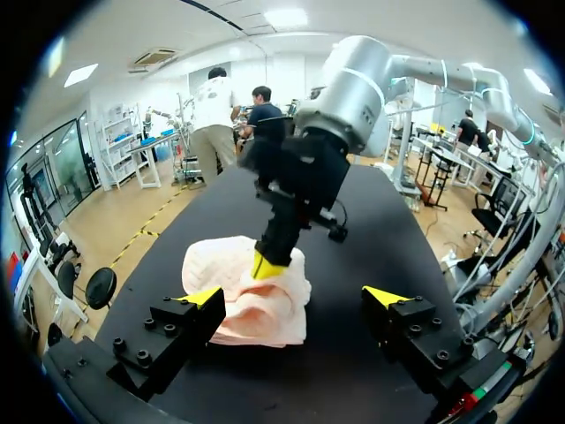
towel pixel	(x=239, y=305)
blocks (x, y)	Not found.
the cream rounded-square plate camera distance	No cream rounded-square plate visible.
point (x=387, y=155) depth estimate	260.4 centimeters.
